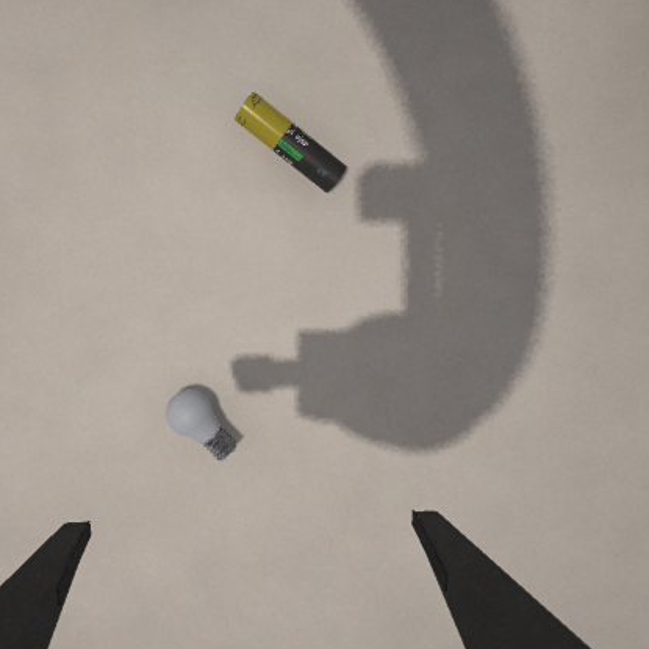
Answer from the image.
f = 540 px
Say whether I should move up or down, in my camera's view, to point at the point at (144, 585).
Answer: down
How far must I push the gripper forward so the fingertips line up with the battery? Report lengths in inches. Just the number.
Answer: 7
Distance of the point at (144, 585) from the lens? Report lengths in inches. Just the number.
Answer: 15
From the wrist cam's point of view, where is the battery relative to the gripper's aim, horizontally and vertically? Report lengths in inches. Just the number. Count right and down as positive.
Answer: 1, -5
How deep is the bulb relative to the fingertips, in the gripper's pointing direction? Report lengths in inches. Just the number.
Answer: 6
fingertips to the point at (648, 326) under 7 inches? Return a boolean.
Answer: false
In which lateral direction, left or right, does the bulb sit relative to the gripper?
Answer: left
on the wrist cam picture how far up or down is the point at (382, 580) from where the fingers aim
Report lengths in inches. Just the number. Count down as positive.
Answer: 7
